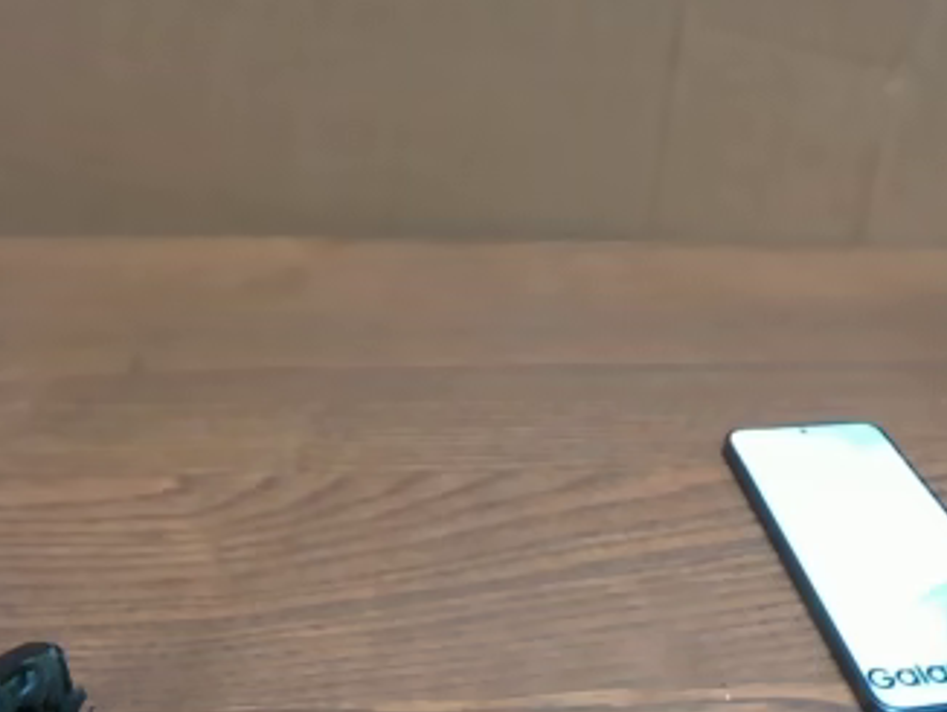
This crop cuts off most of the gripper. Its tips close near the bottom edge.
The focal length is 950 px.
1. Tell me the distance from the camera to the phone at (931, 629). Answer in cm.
32.3 centimetres
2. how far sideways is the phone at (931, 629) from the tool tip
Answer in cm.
Right by 13.6 centimetres
